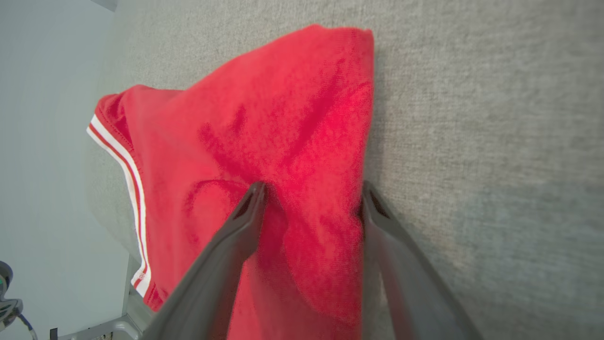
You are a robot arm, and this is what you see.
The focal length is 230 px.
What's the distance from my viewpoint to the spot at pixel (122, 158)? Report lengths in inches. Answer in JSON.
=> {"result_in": 7.3}
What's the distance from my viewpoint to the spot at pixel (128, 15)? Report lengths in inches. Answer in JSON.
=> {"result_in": 10.7}
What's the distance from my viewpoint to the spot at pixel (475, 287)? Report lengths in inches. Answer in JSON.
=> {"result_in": 2.8}
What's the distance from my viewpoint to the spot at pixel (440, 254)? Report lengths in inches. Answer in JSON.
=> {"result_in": 3.0}
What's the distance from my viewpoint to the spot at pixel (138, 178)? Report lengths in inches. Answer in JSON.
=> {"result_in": 7.0}
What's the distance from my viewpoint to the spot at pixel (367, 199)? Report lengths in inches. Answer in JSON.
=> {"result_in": 3.4}
